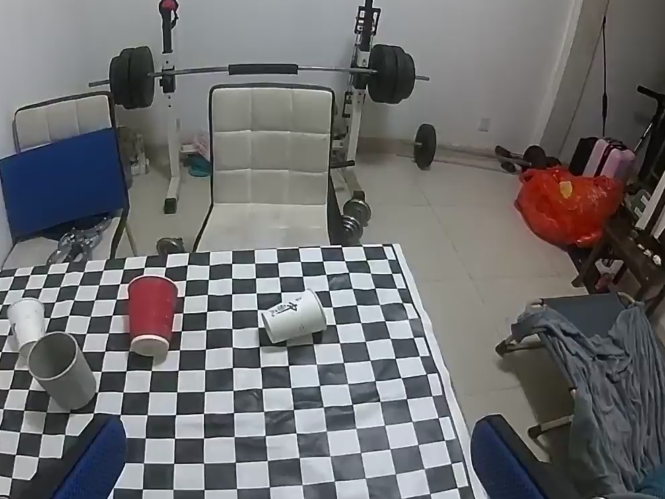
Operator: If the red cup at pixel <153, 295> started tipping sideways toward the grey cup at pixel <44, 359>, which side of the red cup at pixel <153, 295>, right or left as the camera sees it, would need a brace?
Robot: left
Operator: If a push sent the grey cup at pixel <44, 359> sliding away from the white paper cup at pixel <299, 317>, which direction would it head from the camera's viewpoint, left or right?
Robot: left
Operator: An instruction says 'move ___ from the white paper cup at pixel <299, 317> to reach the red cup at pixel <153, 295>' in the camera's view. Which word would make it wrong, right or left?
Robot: right
